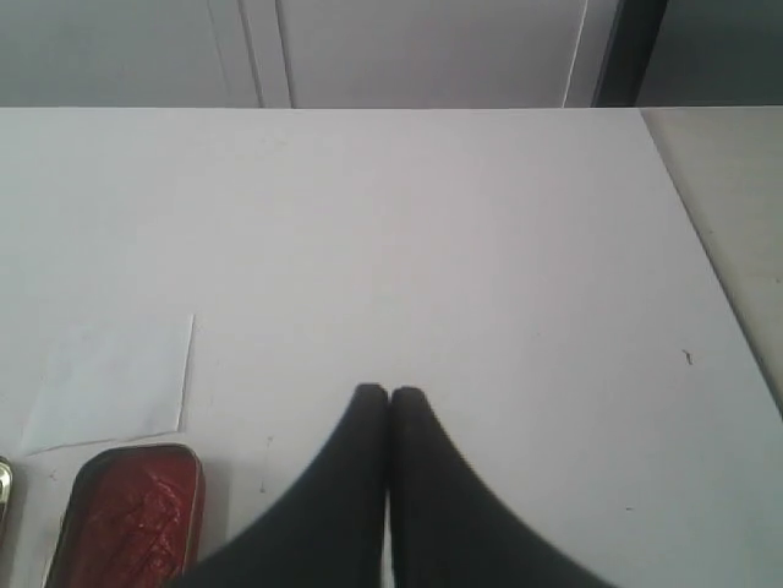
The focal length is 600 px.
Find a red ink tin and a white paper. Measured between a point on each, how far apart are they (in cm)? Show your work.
Red ink tin: pixel (129, 518), depth ≈ 40.2 cm
White paper: pixel (111, 381), depth ≈ 48.0 cm
Difference in the image plane ≈ 8.9 cm
Depth difference = 48.0 - 40.2 = 7.8 cm
Distance = sqrt(difference in the image plane^2 + depth difference^2) = sqrt(8.9^2 + 7.8^2) = 11.8 cm
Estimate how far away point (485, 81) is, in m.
0.77
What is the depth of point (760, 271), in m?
0.52
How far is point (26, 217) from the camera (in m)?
0.61
